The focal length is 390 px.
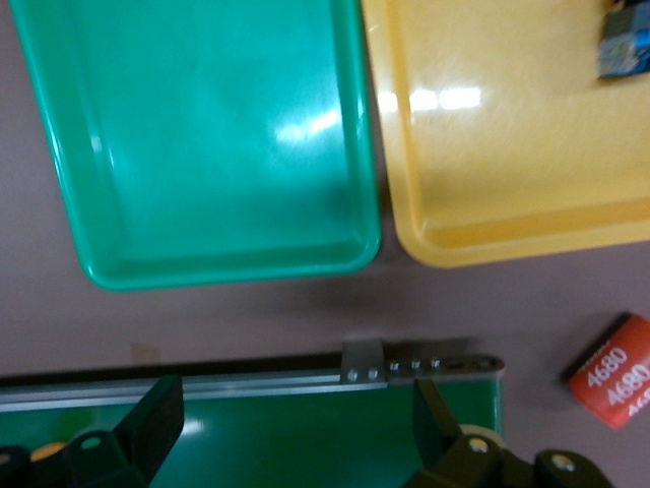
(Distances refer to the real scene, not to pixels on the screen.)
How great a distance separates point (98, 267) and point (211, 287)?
0.096m

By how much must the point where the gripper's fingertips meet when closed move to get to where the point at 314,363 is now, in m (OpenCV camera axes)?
(-0.001, 0.046, 0.190)

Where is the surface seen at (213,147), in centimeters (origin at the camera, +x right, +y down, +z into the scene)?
(-9.2, -7.9, 31.7)

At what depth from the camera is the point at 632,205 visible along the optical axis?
0.944ft

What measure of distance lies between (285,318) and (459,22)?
26.7cm

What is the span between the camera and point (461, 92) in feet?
0.942

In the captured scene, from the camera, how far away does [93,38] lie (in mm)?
308

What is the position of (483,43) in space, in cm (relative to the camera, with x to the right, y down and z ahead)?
(11.1, -14.4, 27.8)

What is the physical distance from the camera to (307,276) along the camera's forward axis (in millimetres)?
312

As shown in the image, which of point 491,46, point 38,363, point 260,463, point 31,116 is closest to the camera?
point 491,46

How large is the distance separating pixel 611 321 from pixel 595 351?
28 mm

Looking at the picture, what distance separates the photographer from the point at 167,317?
14.20 inches

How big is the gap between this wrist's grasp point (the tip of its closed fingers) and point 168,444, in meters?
0.054

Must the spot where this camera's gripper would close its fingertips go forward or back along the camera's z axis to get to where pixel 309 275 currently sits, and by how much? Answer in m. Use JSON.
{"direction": "forward", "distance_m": 0.147}

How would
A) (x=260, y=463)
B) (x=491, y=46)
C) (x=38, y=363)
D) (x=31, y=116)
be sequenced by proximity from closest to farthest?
(x=491, y=46), (x=260, y=463), (x=31, y=116), (x=38, y=363)

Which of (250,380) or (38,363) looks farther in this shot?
(38,363)

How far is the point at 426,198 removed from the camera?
30.8 cm

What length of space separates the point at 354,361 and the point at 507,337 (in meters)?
0.131

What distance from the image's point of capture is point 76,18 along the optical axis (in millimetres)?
306

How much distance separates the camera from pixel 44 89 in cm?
29.6

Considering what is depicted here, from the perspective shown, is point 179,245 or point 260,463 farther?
point 179,245

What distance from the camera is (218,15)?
11.51 inches

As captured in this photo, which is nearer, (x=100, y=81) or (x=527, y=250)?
(x=527, y=250)

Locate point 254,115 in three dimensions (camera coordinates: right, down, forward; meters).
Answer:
(-0.057, -0.102, 0.308)

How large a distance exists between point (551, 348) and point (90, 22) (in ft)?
1.495

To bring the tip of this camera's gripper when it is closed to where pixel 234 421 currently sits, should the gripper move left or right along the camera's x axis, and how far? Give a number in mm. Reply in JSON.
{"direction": "left", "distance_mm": 59}

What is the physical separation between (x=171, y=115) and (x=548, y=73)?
287mm
